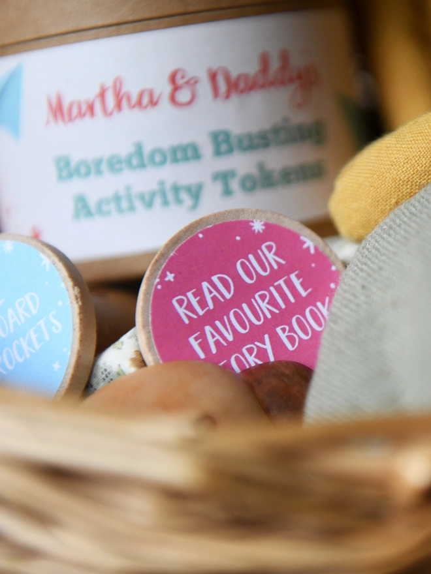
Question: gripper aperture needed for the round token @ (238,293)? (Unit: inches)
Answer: Around 1.5 inches

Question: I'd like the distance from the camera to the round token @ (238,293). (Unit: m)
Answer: Around 0.158 metres

